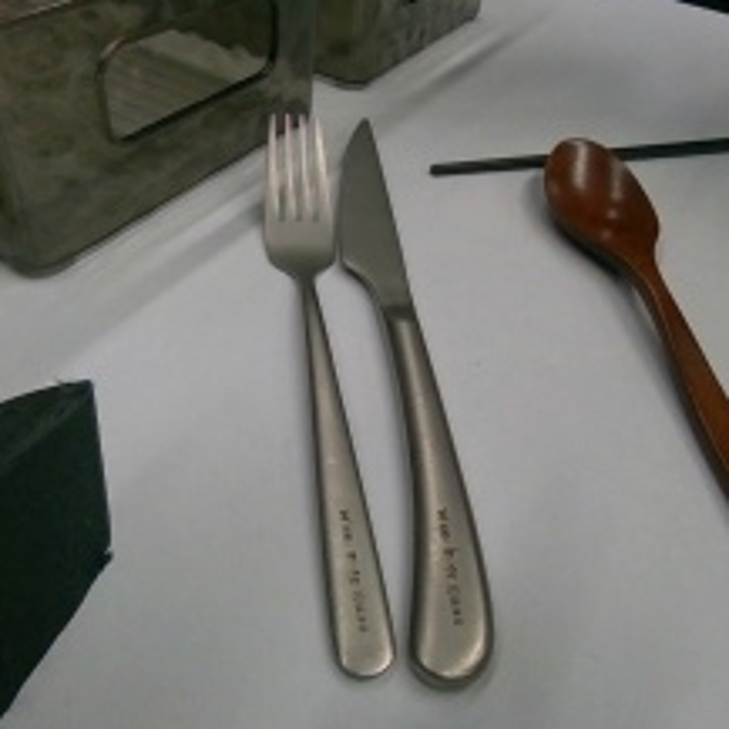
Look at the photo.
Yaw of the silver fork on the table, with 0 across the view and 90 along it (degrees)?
83°
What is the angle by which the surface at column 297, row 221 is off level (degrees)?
3°
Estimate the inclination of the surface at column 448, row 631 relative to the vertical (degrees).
85°
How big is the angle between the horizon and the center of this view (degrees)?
45°
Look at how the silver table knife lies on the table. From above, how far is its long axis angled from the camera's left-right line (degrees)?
83°
